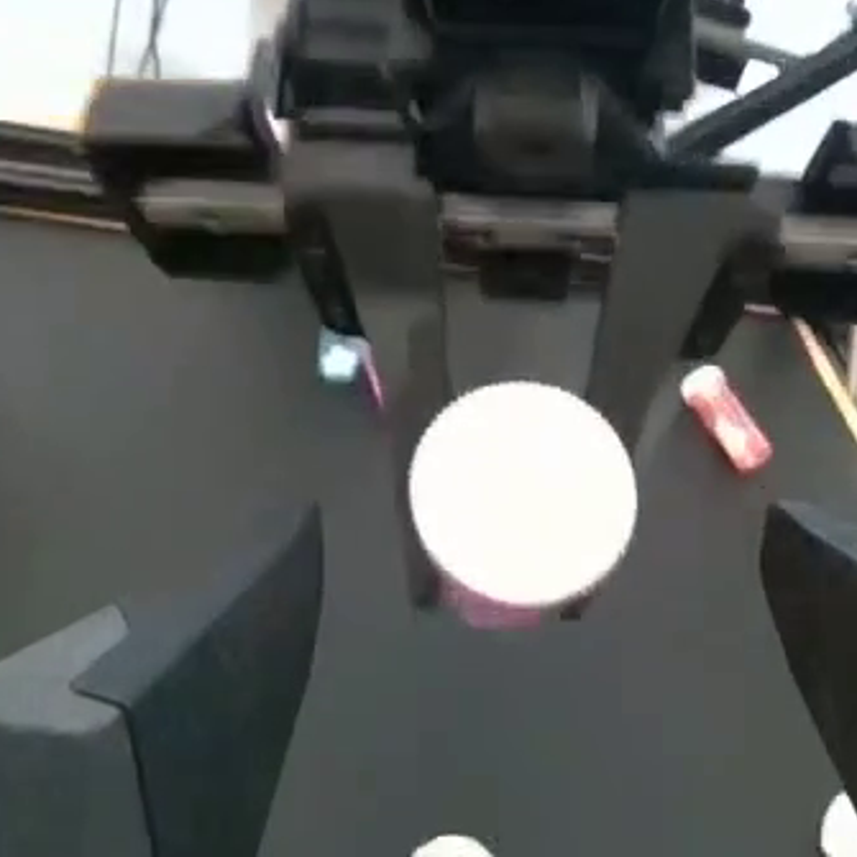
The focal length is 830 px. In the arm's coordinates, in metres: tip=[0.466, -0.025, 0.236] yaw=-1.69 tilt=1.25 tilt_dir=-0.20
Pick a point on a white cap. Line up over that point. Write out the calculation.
White cap: at (523, 484)
Spot straight below the gripper: (540, 549)
Error right in the image ≈ -0.006 m
Error up in the image ≈ -0.002 m
Image right, in the arm's axes = (cos(yaw), sin(yaw)) = (cos(-1.69), sin(-1.69)) = (-0.119, -0.993)
Image up, in the arm's axes = (-sin(yaw), cos(yaw)) = (0.993, -0.119)
Move = error right × image right + error up × image up = -0.006 × (-0.119, -0.993) + (-0.002) × (0.993, -0.119) = (-0.001, 0.006) m
New position = tip + move = (0.466, -0.025) + (-0.001, 0.006) = (0.465, -0.019) m
Distance to move = √((-0.001)² + 0.006²) = 0.006 m
Lined up before moving (within 0.02 m)? 0.006 < 0.02, so yes
